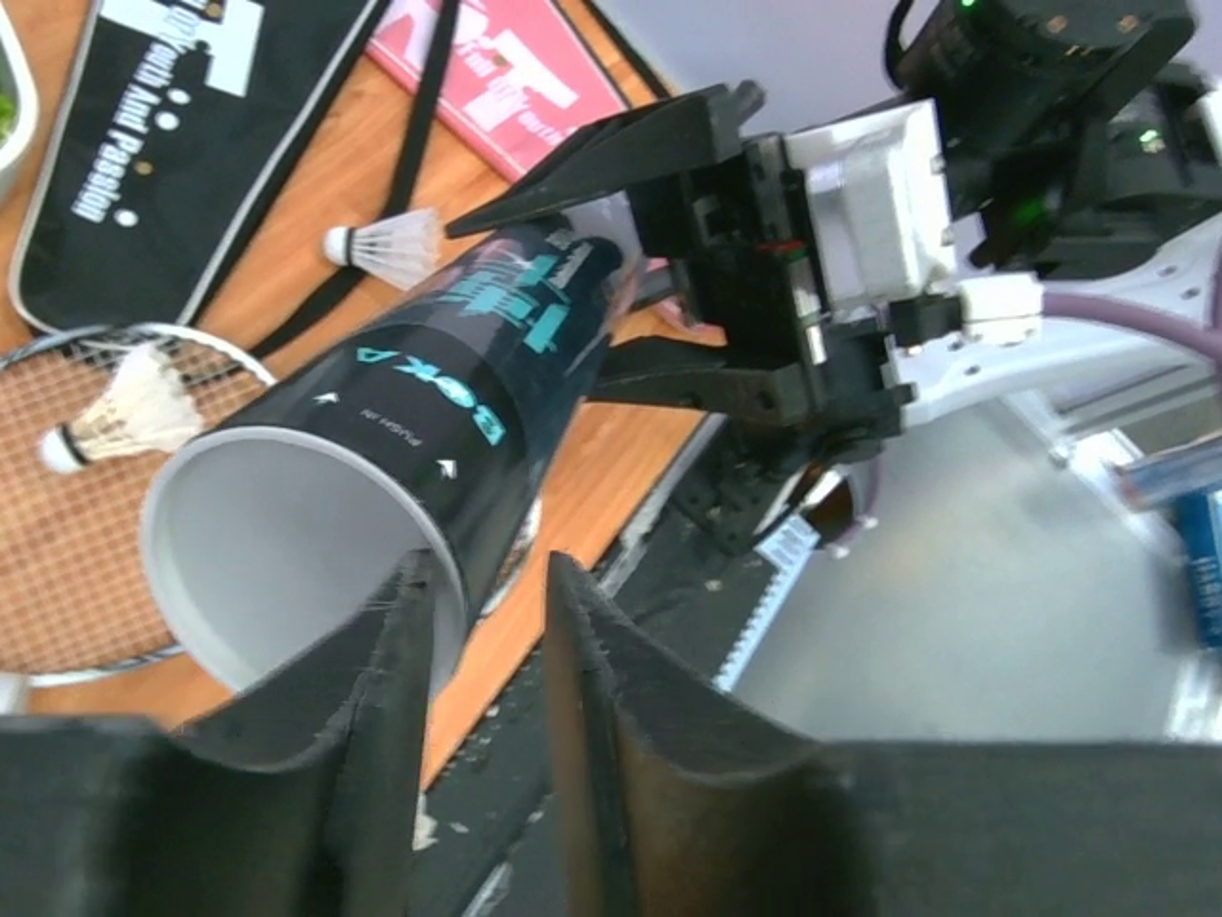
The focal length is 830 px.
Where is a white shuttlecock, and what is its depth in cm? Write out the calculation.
Pixel: (388, 247)
Edge pixels: (340, 265), (437, 244)
Apparent span = √((437 - 340)² + (265 - 244)²) = 99 px
Physical span ≈ 7.0 cm
Depth = focal length · physical span / apparent span = 830 · 7.0 / 99 = 58.7 cm
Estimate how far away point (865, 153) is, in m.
0.217
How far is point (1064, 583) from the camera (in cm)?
74.6
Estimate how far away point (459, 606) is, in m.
0.147
